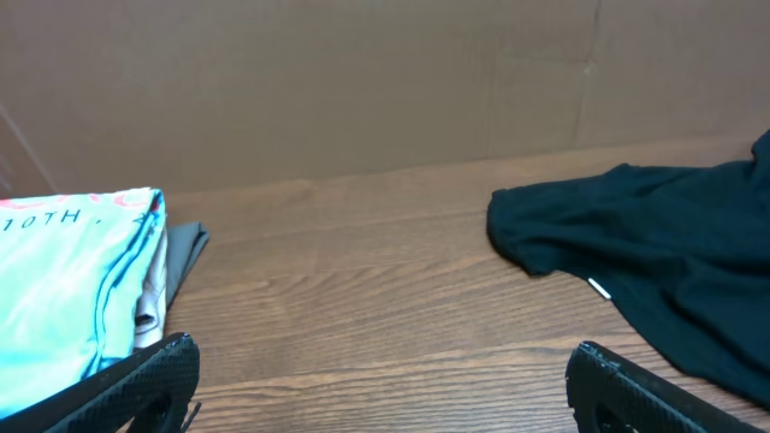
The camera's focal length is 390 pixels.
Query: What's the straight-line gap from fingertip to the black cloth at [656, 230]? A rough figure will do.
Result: 17 inches
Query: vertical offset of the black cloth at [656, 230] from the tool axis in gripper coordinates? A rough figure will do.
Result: down: 5 inches
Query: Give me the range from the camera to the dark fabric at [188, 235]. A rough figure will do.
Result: 17 inches
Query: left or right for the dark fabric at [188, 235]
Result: left
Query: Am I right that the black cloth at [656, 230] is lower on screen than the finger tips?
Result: no
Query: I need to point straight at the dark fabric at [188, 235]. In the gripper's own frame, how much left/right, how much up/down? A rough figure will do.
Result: left: 9 inches / down: 5 inches
